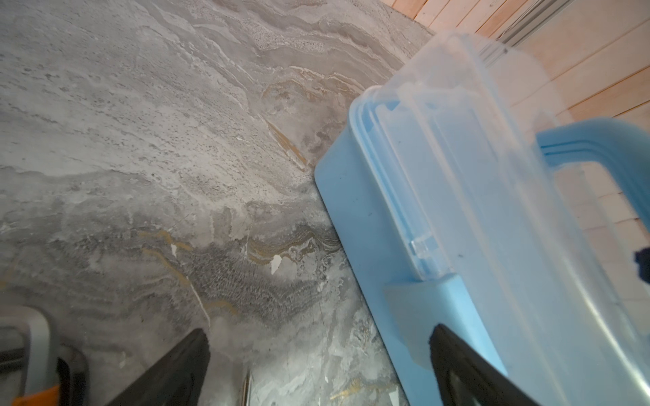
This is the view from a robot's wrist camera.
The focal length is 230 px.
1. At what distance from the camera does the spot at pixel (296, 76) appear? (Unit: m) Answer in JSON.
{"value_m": 0.231}
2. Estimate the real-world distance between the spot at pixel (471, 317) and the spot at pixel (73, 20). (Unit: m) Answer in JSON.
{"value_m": 0.291}
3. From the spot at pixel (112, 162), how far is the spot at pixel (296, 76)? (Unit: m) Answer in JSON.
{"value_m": 0.171}
